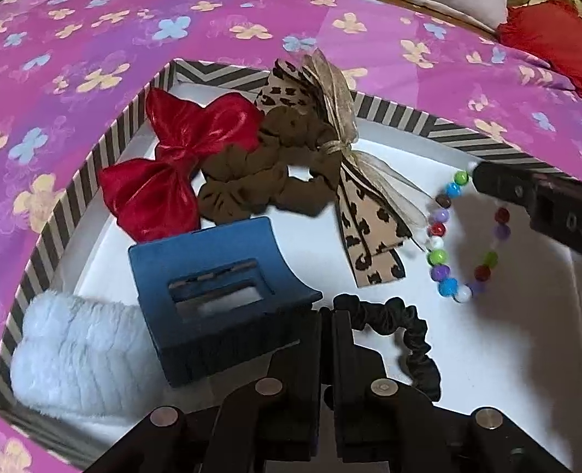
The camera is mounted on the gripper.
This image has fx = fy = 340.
### What's the depth of the brown scrunchie at pixel x=263, y=179 in this frame? [centimetres] Answer in a sentence.
The camera is separated from the brown scrunchie at pixel x=263, y=179 by 17 cm.

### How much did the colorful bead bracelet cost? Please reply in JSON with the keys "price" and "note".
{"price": null, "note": "The photo doesn't show what the bracelet cost, so I can't tell."}

### Compute the depth of point x=380, y=223 in camera coordinates. [centimetres] Answer in a sentence.
Point x=380, y=223 has a depth from the camera of 16 cm.

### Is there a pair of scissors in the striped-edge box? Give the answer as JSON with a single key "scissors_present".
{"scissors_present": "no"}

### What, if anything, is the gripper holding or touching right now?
It seems to be at or touching the black scrunchie, but I can't tell whether it has a grip on it.

### distance from camera to point x=572, y=69? [centimetres] Answer in a sentence.
In this image, the depth of point x=572, y=69 is roughly 40 cm.

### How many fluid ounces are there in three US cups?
24 fluid ounces

### Which is nearer to us in this shot, the leopard-print bow at pixel x=367, y=217 or the white fluffy scrunchie at pixel x=77, y=360? Answer in a sentence.
Looking at the leopard-print bow at pixel x=367, y=217 and the white fluffy scrunchie at pixel x=77, y=360, the camera sits closer to the white fluffy scrunchie.

